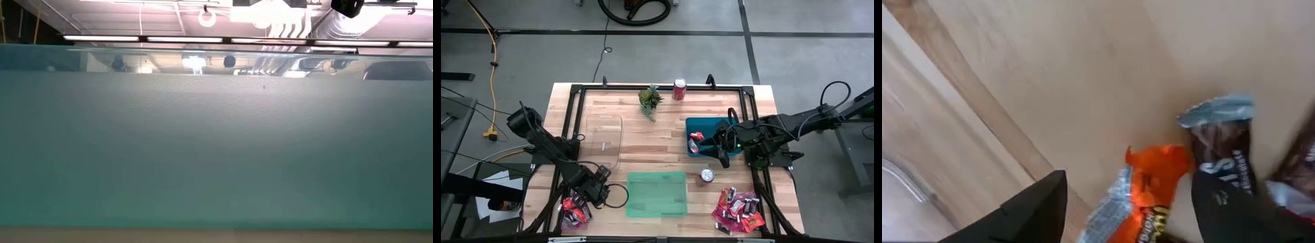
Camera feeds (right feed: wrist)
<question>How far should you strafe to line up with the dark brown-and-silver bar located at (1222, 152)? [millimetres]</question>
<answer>right by 40 mm</answer>
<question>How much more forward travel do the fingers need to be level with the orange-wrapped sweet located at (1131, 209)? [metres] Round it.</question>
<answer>0.01 m</answer>
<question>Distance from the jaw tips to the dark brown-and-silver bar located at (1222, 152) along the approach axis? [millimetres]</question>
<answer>20 mm</answer>
